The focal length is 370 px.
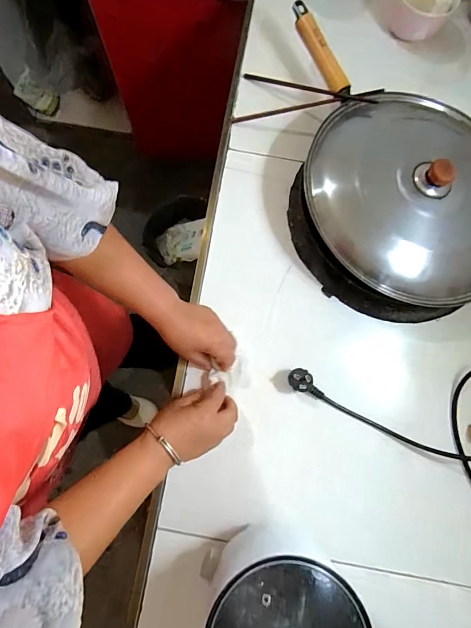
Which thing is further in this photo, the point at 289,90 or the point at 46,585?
the point at 289,90

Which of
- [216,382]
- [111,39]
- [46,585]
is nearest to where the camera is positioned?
[46,585]

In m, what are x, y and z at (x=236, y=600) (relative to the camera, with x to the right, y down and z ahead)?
(-0.001, 0.325, 0.432)

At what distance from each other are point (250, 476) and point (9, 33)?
152.9 centimetres

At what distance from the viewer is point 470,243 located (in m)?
0.55

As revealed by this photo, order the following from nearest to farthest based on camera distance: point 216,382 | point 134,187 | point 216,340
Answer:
point 216,340 → point 216,382 → point 134,187

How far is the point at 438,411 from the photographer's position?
58.3 cm

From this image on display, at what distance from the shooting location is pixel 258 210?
607 millimetres

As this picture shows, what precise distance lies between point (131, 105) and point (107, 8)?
0.26m

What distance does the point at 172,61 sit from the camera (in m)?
0.92

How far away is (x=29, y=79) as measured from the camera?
1.25 m

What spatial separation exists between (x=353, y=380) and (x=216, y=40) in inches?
32.71

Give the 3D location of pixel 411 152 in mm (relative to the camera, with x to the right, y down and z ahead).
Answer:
(276, -255, 578)

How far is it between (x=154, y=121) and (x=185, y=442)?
98.4 centimetres

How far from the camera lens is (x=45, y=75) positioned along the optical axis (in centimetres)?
124.8

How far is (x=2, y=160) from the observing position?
0.23 metres

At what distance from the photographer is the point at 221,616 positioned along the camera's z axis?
422 mm

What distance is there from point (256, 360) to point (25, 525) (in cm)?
37.6

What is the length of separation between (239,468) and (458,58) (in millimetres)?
838

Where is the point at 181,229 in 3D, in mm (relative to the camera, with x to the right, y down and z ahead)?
(-177, -275, 1168)

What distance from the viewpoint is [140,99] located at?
1.02 metres

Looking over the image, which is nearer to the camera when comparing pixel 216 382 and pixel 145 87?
pixel 216 382

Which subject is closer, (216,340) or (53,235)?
(53,235)
